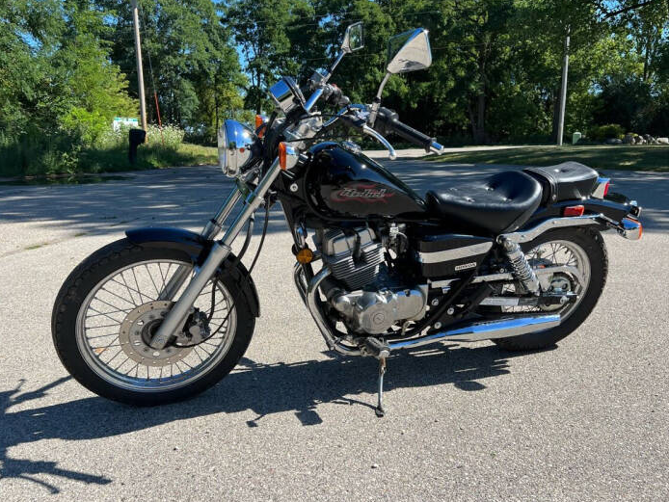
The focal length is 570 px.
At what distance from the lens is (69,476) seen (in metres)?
2.33

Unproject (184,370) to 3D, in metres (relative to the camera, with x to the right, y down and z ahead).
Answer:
(-0.87, 0.70, 3.33)

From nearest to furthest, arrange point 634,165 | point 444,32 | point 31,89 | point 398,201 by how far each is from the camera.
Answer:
point 398,201, point 634,165, point 31,89, point 444,32

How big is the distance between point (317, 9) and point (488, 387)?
4619cm

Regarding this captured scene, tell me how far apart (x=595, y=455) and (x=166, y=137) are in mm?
23280

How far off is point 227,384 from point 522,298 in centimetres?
173

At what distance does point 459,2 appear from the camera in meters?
39.1

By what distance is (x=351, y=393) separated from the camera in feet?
9.95

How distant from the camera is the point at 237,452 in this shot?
249 centimetres

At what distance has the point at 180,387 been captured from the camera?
2901 millimetres

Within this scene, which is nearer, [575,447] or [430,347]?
[575,447]

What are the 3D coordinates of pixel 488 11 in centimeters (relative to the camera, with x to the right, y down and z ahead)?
(1034, -1613, 3791)

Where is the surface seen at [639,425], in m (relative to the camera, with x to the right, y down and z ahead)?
(1.44, 0.82, 2.66)

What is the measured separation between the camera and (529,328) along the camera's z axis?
321 cm

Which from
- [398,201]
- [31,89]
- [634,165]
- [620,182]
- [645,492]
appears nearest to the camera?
[645,492]

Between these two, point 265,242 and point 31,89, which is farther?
point 31,89

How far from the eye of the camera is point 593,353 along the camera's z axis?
347 cm

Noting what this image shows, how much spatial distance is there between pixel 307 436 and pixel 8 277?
3.83 meters

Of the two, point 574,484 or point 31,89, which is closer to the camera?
point 574,484

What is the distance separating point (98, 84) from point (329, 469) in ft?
74.9

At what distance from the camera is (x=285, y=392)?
303 centimetres

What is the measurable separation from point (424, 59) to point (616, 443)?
75.1 inches

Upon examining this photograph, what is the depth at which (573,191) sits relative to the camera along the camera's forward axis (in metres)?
3.27
